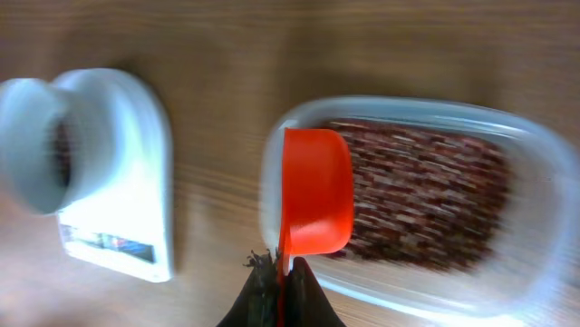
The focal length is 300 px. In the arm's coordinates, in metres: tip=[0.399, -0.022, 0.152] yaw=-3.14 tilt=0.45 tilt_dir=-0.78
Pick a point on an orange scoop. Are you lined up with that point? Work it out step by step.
Orange scoop: pixel (317, 169)
Spot straight below the gripper: (350, 184)
Gap right in the picture ≈ 0.004 m
Gap up in the picture ≈ 0.031 m
Picture right, in the arm's axes = (cos(yaw), sin(yaw)) = (cos(-3.14), sin(-3.14)) = (-1.000, -0.002)
Picture up, in the arm's axes = (-sin(yaw), cos(yaw)) = (0.002, -1.000)
Move = gap right * picture right + gap up * picture up = 0.004 * (-1.000, -0.002) + 0.031 * (0.002, -1.000) = (-0.004, -0.031) m
New position = tip + move = (0.399, -0.022) + (-0.004, -0.031) = (0.395, -0.053) m
Length of the move = sqrt((-0.004)^2 + (-0.031)^2) = 0.031 m
Lined up (within 0.02 m)? 0.031 >= 0.02, so no
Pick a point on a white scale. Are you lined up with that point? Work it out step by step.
White scale: pixel (111, 205)
Spot straight below the gripper: (350, 184)
Gap right in the picture ≈ -0.247 m
Gap up in the picture ≈ -0.037 m
Picture right, in the arm's axes = (cos(yaw), sin(yaw)) = (cos(-3.14), sin(-3.14)) = (-1.000, -0.002)
Picture up, in the arm's axes = (-sin(yaw), cos(yaw)) = (0.002, -1.000)
Move = gap right * picture right + gap up * picture up = -0.247 * (-1.000, -0.002) + (-0.037) * (0.002, -1.000) = (0.247, 0.037) m
New position = tip + move = (0.399, -0.022) + (0.247, 0.037) = (0.646, 0.015) m
Length of the move = sqrt(0.247^2 + 0.037^2) = 0.250 m
Lined up (within 0.02 m)? 0.250 >= 0.02, so no
